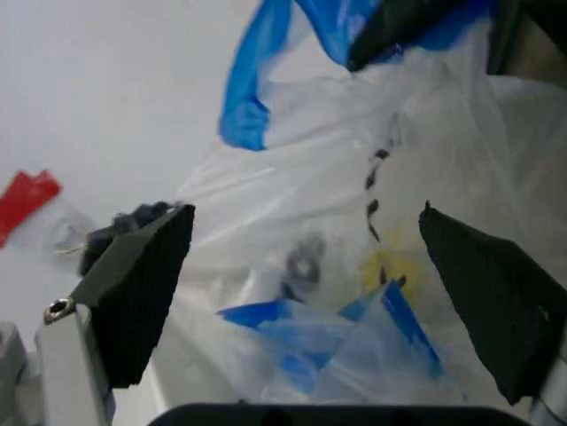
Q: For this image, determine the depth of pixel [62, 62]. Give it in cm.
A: 28.6 cm.
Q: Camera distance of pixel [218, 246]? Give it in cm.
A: 28.6 cm.
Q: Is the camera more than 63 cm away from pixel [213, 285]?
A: Nope.
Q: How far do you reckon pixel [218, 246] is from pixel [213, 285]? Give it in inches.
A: 1.3 in.
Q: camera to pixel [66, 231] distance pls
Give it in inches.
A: 9.6 in.
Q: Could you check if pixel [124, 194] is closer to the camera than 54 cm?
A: Yep.
